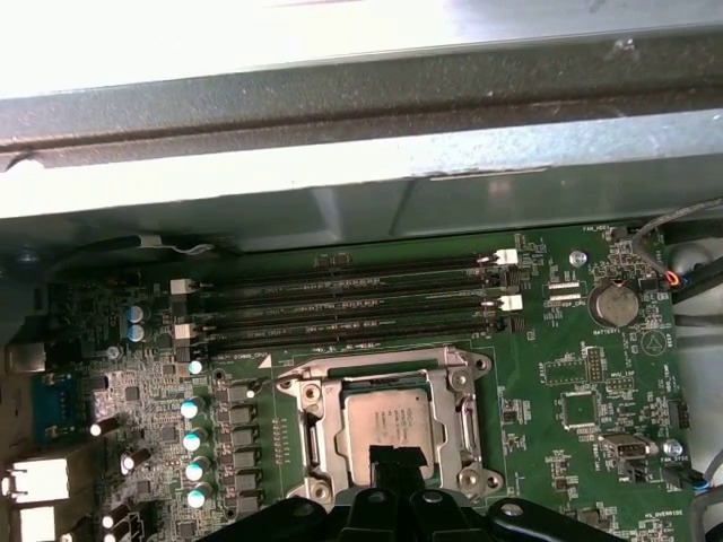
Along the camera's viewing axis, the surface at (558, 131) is 0.069m out.
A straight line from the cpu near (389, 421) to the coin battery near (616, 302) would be 0.121m long.
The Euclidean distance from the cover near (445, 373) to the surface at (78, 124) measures 0.176m.
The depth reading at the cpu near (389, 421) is 0.205m.
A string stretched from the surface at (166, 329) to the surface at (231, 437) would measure 0.061m.
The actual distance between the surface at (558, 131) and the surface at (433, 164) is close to 0.020m.
